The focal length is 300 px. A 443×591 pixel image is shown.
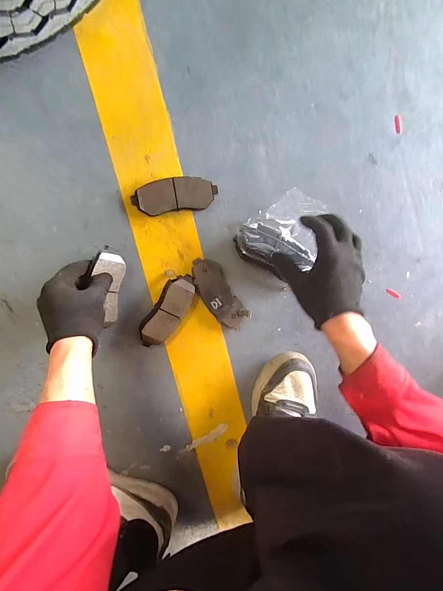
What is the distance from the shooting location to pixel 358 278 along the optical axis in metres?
0.374

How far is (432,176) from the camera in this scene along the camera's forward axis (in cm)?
50.9

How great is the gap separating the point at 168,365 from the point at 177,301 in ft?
0.381

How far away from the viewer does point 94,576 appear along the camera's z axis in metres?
0.264

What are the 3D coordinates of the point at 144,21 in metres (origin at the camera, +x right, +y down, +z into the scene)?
(-0.112, -0.398, 0.429)

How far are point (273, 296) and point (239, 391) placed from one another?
6.91 inches

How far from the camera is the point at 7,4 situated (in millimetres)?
317

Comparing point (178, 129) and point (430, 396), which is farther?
point (178, 129)

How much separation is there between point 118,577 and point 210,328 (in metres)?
0.359

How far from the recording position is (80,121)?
439 millimetres

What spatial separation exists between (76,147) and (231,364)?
42.1cm

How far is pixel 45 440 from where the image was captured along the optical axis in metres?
0.287

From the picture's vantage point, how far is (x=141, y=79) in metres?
0.439

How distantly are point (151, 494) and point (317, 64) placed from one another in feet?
2.450

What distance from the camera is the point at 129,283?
1.557 feet

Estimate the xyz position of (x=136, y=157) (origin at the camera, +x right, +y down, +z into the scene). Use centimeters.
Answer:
(-13.0, -21.1, 45.2)

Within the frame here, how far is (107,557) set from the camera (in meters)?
0.283

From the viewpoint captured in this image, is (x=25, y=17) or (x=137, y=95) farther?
(x=137, y=95)

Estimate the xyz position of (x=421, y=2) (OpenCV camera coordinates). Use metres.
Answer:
(0.316, -0.464, 0.468)

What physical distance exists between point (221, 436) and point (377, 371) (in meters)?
0.309

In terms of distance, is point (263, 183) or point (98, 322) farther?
point (263, 183)

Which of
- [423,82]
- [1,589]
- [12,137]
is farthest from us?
[423,82]

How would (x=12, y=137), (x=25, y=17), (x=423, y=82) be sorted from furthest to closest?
(x=423, y=82)
(x=12, y=137)
(x=25, y=17)
